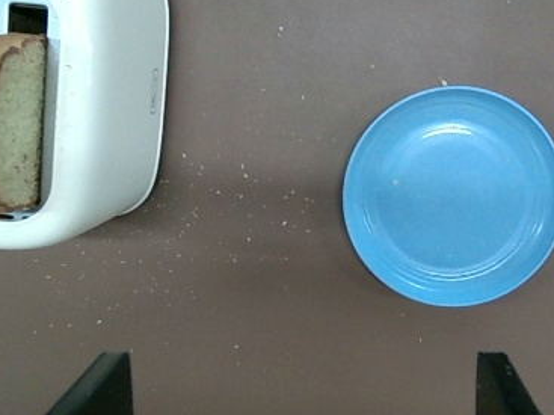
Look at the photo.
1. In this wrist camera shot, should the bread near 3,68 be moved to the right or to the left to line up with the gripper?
Right.
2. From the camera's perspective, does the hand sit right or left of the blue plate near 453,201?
Left.
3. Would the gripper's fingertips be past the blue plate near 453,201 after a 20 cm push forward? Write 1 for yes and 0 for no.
0
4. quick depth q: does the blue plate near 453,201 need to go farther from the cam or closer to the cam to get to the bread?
Closer.
